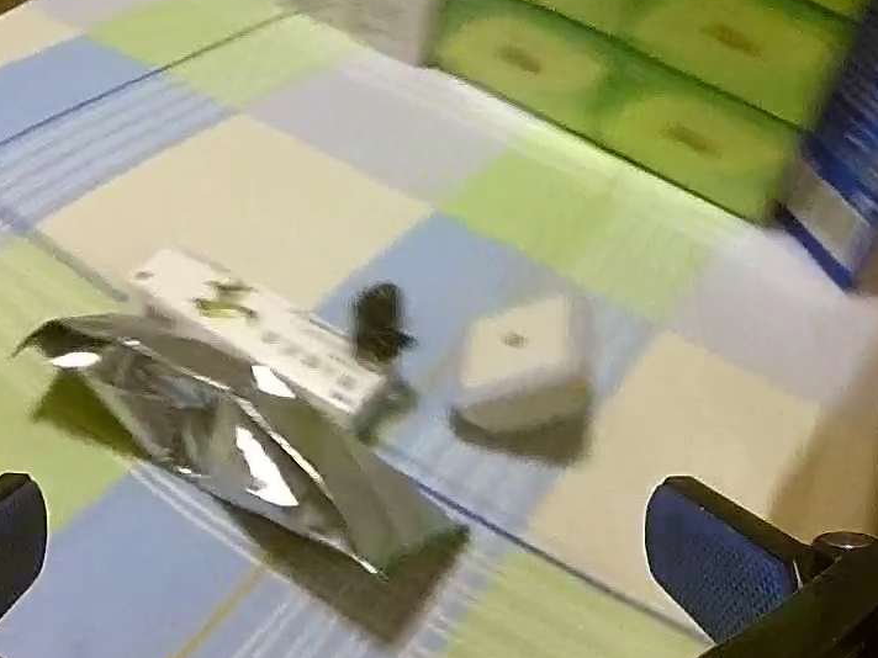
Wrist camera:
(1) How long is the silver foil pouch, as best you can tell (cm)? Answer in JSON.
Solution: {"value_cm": 16.8}
